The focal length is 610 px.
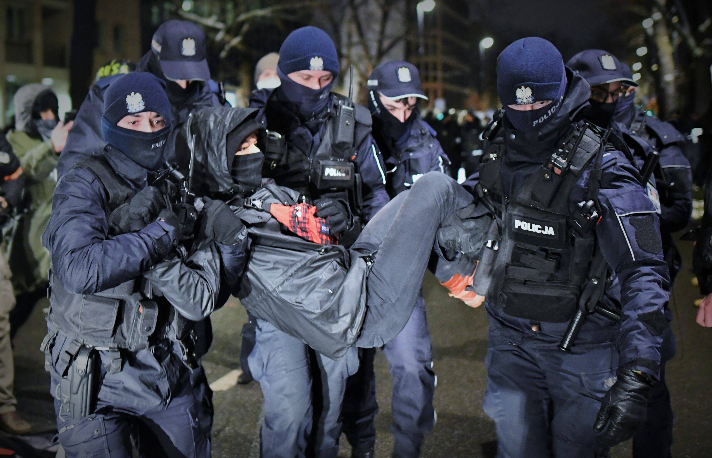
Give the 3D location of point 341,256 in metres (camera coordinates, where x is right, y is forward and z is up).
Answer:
(-0.07, 2.85, -0.13)

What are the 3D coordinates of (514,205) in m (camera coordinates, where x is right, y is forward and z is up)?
(0.66, 2.55, 0.10)

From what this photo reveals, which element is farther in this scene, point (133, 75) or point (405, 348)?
point (405, 348)

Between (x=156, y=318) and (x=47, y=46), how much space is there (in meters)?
32.9

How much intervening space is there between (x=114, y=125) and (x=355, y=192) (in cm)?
140

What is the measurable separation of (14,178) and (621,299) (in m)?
5.45

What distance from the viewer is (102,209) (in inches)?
100

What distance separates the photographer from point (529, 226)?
2.50 meters

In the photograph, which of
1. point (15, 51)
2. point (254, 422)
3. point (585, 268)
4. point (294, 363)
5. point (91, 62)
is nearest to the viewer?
point (585, 268)

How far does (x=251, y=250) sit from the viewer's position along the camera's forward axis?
283 cm

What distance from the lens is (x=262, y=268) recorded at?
279 centimetres

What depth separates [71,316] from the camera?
8.27 feet

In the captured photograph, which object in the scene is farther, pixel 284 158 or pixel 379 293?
pixel 284 158

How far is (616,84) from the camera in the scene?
3482 mm

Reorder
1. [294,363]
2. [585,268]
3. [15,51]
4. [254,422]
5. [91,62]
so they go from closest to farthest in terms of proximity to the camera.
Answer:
[585,268], [294,363], [254,422], [91,62], [15,51]

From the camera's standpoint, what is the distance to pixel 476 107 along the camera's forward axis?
59969mm

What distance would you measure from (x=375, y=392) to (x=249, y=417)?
1.00m

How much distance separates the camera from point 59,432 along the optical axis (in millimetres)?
2611

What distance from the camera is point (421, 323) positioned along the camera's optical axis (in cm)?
346

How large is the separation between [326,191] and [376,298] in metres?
0.92

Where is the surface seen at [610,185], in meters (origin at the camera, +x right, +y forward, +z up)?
(0.98, 2.37, 0.17)

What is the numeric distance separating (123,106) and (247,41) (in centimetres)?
3024

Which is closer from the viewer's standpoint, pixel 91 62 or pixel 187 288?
pixel 187 288
